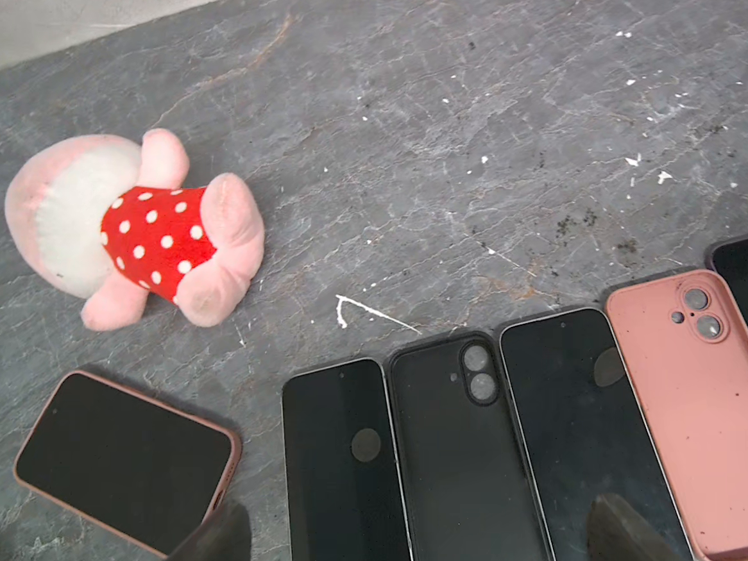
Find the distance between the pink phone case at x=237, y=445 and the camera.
roughly 282mm
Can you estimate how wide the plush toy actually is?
roughly 166mm
